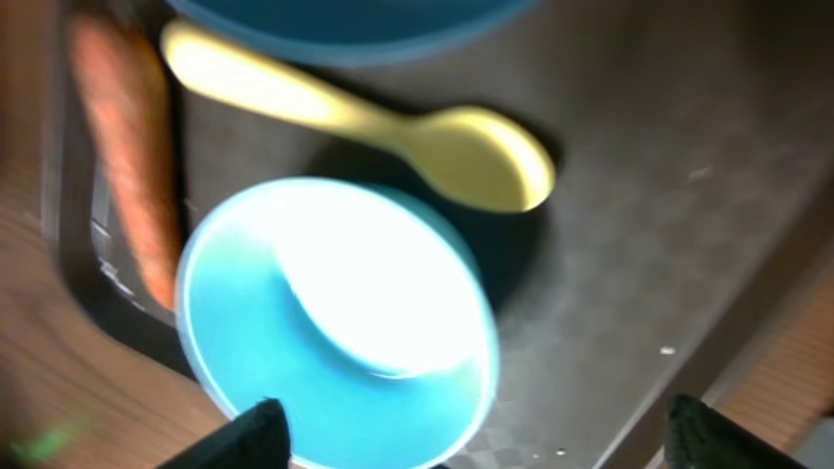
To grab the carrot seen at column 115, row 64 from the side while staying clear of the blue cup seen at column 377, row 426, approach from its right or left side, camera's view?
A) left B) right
A)

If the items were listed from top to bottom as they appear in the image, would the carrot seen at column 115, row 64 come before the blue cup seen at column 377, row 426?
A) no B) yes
B)

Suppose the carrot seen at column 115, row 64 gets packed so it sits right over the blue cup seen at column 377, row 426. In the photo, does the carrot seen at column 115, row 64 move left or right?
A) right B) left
A)

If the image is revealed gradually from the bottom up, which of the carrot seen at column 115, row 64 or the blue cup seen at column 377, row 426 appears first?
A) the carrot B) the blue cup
B)

